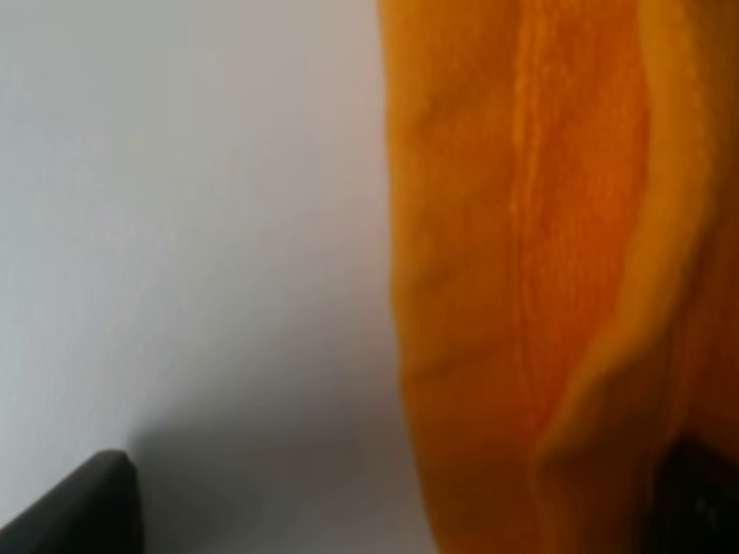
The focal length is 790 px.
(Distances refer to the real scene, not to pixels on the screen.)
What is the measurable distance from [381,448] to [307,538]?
1.7 cm

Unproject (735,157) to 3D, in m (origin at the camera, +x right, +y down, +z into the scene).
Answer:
(0.045, -0.015, 0.099)

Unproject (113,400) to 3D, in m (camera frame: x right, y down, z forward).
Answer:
(-0.035, 0.017, 0.108)

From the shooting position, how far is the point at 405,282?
0.356 ft

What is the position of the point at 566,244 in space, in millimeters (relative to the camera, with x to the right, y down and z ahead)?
(26, -4, 104)

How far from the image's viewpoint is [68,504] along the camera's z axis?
9.0 cm

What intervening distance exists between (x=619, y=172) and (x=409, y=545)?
0.059m

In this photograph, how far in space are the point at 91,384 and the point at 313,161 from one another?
4.3 centimetres

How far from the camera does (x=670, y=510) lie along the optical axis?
0.104m

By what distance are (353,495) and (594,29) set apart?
0.230 ft

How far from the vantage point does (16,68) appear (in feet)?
0.341

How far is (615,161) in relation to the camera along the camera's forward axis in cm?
10.3

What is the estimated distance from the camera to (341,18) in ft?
0.355

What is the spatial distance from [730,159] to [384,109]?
0.044m

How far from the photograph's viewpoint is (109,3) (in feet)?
0.342

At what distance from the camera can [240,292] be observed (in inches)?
4.28

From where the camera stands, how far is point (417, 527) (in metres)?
0.114
